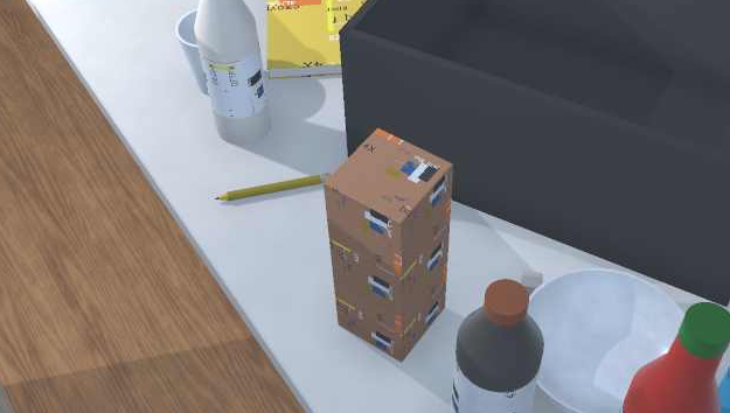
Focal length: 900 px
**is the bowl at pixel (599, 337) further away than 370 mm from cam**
yes

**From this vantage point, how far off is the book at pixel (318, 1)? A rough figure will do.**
1101 mm

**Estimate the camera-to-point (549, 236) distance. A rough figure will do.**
869 mm

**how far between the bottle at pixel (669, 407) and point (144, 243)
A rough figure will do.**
1558 mm

